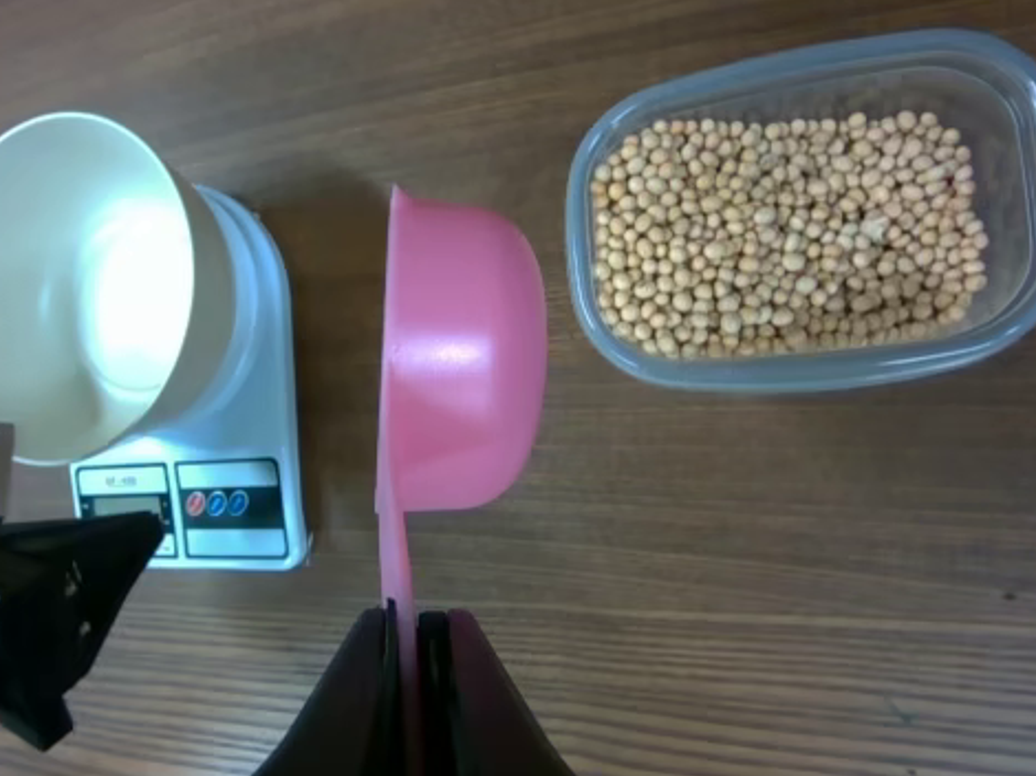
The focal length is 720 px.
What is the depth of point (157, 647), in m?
0.429
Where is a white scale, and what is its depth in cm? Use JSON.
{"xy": [208, 470], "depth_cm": 39.7}
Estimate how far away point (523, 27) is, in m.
0.368
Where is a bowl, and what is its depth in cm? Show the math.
Location: (957, 73)
Opposite edges: (796, 50), (844, 386)
Apparent span = √((844 − 796)² + (386 − 50)²) = 339 px
True span ≈ 12.2 cm
Distance from the camera = focal length × true span ÷ apparent span = 720 × 12.2 ÷ 339 = 25.9 cm
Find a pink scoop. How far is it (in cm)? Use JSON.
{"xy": [457, 446], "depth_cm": 10.5}
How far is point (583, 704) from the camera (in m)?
0.341
